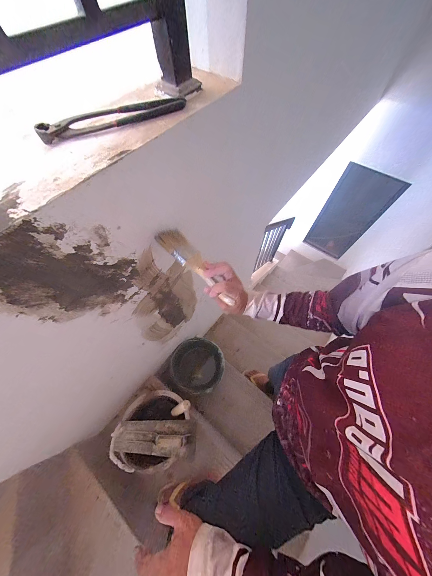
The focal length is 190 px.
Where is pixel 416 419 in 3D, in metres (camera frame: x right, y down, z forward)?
(0.178, 0.116, 0.170)

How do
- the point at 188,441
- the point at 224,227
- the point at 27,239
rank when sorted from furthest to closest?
the point at 224,227
the point at 188,441
the point at 27,239

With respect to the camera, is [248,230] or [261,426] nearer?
[261,426]

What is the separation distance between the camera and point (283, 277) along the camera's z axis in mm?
2173

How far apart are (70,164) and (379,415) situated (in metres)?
0.478

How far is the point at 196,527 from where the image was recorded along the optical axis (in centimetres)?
36.1

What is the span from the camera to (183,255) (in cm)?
38.7

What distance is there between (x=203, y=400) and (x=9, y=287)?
100.4 cm

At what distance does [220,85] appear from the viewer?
0.345m

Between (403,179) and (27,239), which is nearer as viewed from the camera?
(27,239)

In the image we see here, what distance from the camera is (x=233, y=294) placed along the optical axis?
1.271 feet

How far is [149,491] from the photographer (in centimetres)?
69.5

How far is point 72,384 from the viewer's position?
0.725 meters

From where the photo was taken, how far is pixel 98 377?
32.87 inches

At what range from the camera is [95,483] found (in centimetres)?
63.9

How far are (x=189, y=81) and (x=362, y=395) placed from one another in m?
0.523

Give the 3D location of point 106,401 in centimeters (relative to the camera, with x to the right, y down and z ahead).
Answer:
(-47.7, 49.6, 83.8)

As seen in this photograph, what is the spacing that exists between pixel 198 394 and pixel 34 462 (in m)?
0.645

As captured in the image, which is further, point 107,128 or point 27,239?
point 107,128

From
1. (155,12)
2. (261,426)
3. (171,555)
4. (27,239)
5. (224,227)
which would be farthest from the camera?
(224,227)

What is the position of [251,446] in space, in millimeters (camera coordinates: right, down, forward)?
(175, 787, 954)

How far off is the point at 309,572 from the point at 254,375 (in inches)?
39.14

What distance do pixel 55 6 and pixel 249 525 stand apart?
2.765 feet
